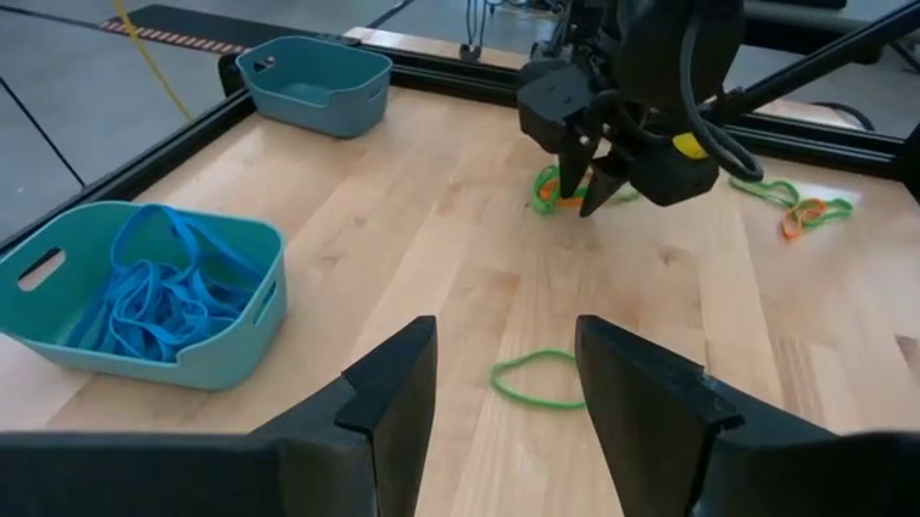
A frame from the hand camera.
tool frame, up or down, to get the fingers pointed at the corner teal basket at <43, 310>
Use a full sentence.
For pointing at the corner teal basket at <43, 310>, the required vertical shift in gripper coordinates is down.
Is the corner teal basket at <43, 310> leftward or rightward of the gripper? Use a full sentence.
To line up with the corner teal basket at <43, 310>, the gripper must shift left.
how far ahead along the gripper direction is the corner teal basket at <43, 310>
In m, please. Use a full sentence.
The corner teal basket at <43, 310> lies ahead of the gripper tips, along the gripper axis, by 0.163 meters.
